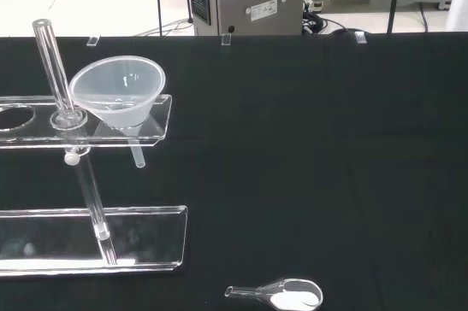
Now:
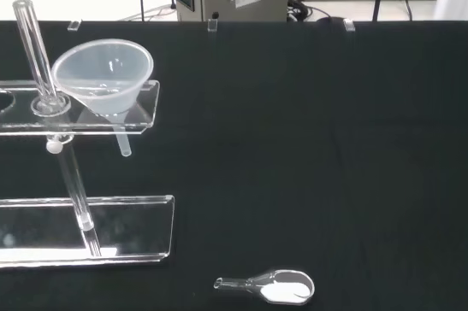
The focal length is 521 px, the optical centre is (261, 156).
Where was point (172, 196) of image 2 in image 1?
[185, 207]
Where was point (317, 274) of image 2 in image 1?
[326, 283]
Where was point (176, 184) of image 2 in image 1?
[189, 194]
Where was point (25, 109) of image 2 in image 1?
[44, 123]
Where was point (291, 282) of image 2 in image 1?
[300, 291]
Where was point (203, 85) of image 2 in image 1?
[216, 97]
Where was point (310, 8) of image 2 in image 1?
[325, 21]
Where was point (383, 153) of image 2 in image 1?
[393, 164]
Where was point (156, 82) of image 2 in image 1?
[169, 96]
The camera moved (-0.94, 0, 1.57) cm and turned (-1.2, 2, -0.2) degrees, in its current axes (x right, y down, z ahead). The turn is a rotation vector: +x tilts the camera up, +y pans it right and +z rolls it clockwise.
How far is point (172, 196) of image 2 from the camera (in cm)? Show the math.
Match in image 1: (185, 207)
Lens distortion: small
Without the rotation = (185, 207) rotated by (1.2, -2, 0.2) degrees = (166, 196)
Parallax in x = 166 - 172 = -6 px, too small to triangulate
Depth ≈ 66.3 cm
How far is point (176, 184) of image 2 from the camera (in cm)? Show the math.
Match in image 1: (189, 194)
Lens distortion: small
Without the rotation = (189, 194) rotated by (1.2, -2, 0.2) degrees = (170, 183)
Parallax in x = 170 - 176 = -6 px, too small to triangulate
Depth ≈ 68.1 cm
